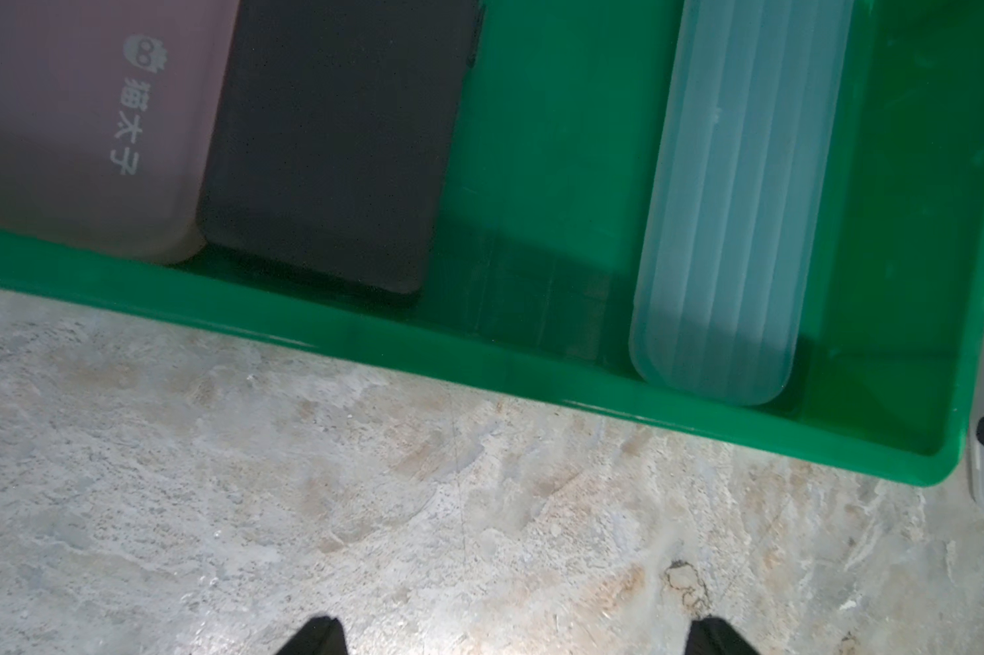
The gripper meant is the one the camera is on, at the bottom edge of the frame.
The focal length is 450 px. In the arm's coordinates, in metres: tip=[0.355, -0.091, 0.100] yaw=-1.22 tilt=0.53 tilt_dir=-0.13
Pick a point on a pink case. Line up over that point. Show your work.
Pink case: pixel (46, 109)
Going straight down, the gripper lands at: (460, 513)
Gap right in the picture ≈ -0.118 m
Gap up in the picture ≈ 0.122 m
Picture right, in the arm's axes = (cos(yaw), sin(yaw)) = (cos(-1.22), sin(-1.22)) = (0.344, -0.939)
Picture up, in the arm's axes = (-sin(yaw), cos(yaw)) = (0.939, 0.344)
Move = gap right × picture right + gap up × picture up = -0.118 × (0.344, -0.939) + 0.122 × (0.939, 0.344) = (0.074, 0.153) m
Target = tip + move = (0.355, -0.091) + (0.074, 0.153) = (0.429, 0.062) m
Length of the move = √(0.074² + 0.153²) = 0.170 m
Lined up before the move (within 0.02 m)? 0.170 ≥ 0.02, so no
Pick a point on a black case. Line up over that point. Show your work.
Black case: pixel (336, 135)
Going straight down, the gripper lands at: (460, 513)
Gap right in the picture ≈ -0.043 m
Gap up in the picture ≈ 0.122 m
Picture right, in the arm's axes = (cos(yaw), sin(yaw)) = (cos(-1.22), sin(-1.22)) = (0.344, -0.939)
Picture up, in the arm's axes = (-sin(yaw), cos(yaw)) = (0.939, 0.344)
Move = gap right × picture right + gap up × picture up = -0.043 × (0.344, -0.939) + 0.122 × (0.939, 0.344) = (0.100, 0.082) m
Target = tip + move = (0.355, -0.091) + (0.100, 0.082) = (0.455, -0.009) m
Length of the move = √(0.100² + 0.082²) = 0.129 m
Lined up before the move (within 0.02 m)? 0.129 ≥ 0.02, so no
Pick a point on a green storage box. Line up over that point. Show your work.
Green storage box: pixel (370, 342)
Going straight down, the gripper lands at: (460, 513)
Gap right in the picture ≈ -0.031 m
Gap up in the picture ≈ 0.060 m
Picture right, in the arm's axes = (cos(yaw), sin(yaw)) = (cos(-1.22), sin(-1.22)) = (0.344, -0.939)
Picture up, in the arm's axes = (-sin(yaw), cos(yaw)) = (0.939, 0.344)
Move = gap right × picture right + gap up × picture up = -0.031 × (0.344, -0.939) + 0.060 × (0.939, 0.344) = (0.046, 0.050) m
Target = tip + move = (0.355, -0.091) + (0.046, 0.050) = (0.401, -0.041) m
Length of the move = √(0.046² + 0.050²) = 0.068 m
Lined up before the move (within 0.02 m)? 0.068 ≥ 0.02, so no
